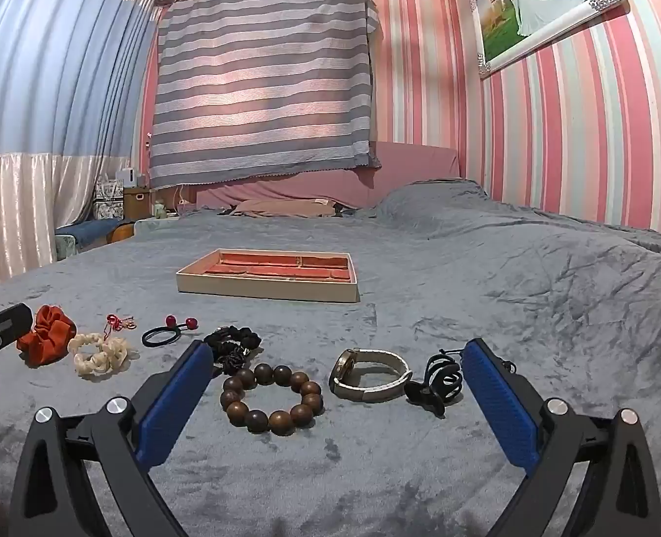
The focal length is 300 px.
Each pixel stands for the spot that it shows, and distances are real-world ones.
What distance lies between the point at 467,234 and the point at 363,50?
1816 mm

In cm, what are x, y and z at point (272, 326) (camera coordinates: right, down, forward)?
(-7.9, 7.9, 40.5)

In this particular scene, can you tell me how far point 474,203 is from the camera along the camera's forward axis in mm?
1530

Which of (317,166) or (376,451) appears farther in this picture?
(317,166)

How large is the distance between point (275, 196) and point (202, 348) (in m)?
2.101

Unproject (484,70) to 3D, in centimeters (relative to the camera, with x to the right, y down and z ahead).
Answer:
(103.7, -132.3, 152.3)

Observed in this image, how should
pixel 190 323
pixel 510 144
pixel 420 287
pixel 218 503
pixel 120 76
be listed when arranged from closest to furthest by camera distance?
pixel 218 503 < pixel 190 323 < pixel 420 287 < pixel 510 144 < pixel 120 76

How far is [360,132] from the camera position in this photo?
192.8 centimetres

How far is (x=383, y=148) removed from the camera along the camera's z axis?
2.095m

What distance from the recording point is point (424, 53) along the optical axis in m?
1.960

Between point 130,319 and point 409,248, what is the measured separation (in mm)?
812

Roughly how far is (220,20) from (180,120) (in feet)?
3.042

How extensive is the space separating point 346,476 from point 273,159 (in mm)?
2120

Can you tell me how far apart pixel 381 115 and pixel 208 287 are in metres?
2.102

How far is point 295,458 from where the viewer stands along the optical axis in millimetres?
193

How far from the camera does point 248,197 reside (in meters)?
2.102

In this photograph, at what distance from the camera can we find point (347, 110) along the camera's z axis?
6.432 feet

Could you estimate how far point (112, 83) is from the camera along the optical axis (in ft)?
5.152

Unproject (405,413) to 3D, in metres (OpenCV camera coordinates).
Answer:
(0.068, 0.133, 0.250)

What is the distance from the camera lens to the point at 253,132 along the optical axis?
78.22 inches

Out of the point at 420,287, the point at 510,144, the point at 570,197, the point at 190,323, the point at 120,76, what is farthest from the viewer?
the point at 120,76

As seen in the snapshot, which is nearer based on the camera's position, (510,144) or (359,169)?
(510,144)

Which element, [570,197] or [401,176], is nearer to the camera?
[570,197]
